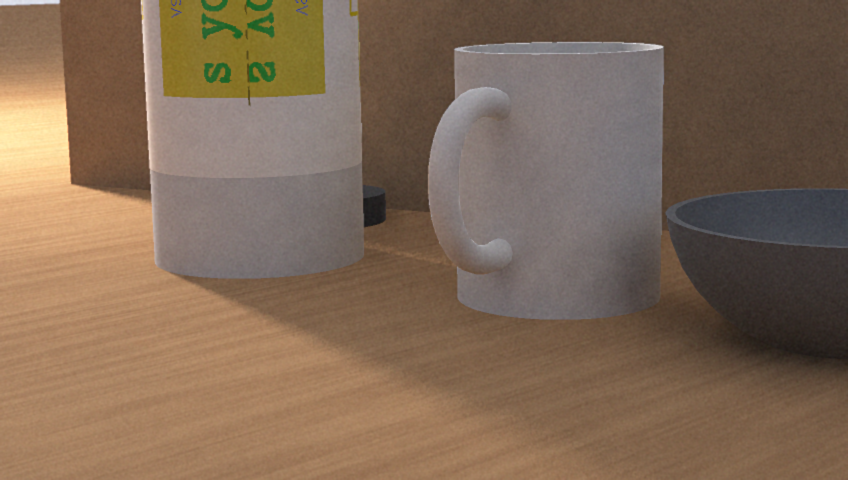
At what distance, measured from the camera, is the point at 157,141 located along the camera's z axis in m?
0.587

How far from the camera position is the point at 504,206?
0.502 metres

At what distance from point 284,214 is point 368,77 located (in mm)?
172

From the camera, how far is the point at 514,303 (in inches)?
19.93

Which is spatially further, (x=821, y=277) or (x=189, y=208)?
(x=189, y=208)

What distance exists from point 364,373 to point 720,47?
27.6 centimetres

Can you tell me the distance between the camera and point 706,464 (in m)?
0.356

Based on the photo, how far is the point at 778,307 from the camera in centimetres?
42.9

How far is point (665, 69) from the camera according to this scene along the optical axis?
0.652m

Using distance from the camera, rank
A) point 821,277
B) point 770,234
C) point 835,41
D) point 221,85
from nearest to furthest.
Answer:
1. point 821,277
2. point 770,234
3. point 221,85
4. point 835,41

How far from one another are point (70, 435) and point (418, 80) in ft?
1.198

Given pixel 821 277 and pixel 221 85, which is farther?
pixel 221 85

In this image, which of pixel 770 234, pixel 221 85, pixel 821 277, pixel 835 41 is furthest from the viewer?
pixel 835 41

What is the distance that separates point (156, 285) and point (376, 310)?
99mm

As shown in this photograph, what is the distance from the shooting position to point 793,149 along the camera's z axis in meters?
0.630

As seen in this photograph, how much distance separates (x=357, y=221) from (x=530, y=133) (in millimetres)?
132

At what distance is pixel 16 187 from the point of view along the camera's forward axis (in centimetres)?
83.2

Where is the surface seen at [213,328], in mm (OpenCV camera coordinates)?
(-72, 30, 499)

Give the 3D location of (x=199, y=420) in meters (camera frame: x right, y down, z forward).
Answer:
(-0.061, 0.049, 0.398)

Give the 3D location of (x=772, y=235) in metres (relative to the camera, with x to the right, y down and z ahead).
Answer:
(0.122, -0.002, 0.512)

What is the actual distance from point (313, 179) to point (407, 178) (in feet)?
0.504

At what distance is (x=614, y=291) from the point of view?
50.5 centimetres

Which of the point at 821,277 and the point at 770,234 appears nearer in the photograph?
the point at 821,277
